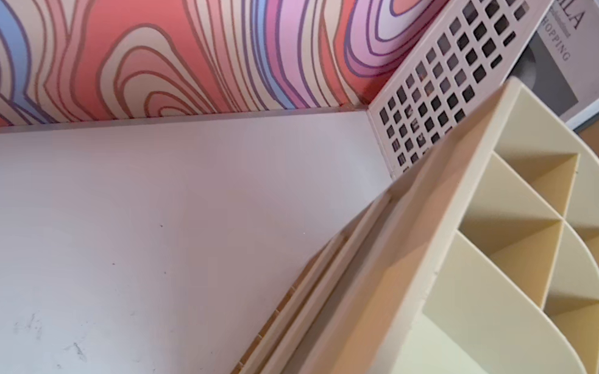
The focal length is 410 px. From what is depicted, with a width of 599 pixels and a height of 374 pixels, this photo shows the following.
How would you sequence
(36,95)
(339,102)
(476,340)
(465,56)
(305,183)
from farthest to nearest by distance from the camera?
(339,102) → (305,183) → (465,56) → (36,95) → (476,340)

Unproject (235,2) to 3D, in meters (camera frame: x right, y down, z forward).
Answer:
(-0.063, -0.166, 0.406)

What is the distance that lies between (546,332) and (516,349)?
20mm

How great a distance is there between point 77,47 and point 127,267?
7.57 inches

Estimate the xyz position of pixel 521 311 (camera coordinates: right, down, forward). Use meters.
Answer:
(0.095, 0.051, 0.176)

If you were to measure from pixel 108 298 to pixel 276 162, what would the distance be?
238 mm

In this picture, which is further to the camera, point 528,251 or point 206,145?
point 206,145

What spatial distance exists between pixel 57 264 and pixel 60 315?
0.043 meters

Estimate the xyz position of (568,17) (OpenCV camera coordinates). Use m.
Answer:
(0.228, -0.134, 0.367)

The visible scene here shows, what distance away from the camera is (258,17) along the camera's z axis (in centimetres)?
43.1

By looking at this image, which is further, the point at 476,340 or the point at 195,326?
the point at 195,326

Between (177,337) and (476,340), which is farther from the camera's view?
(177,337)

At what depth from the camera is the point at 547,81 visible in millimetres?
384

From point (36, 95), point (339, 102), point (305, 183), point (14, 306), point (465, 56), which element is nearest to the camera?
point (14, 306)

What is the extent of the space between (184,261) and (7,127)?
21.7 centimetres

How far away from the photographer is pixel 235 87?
499 mm

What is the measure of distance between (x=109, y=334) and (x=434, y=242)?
0.308m

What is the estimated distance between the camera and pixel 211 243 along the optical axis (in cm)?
41.9

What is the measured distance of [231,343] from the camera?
1.251 feet

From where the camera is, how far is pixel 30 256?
34.6 centimetres

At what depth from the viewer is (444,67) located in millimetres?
479

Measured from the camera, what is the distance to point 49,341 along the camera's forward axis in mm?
322

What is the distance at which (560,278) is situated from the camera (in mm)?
215
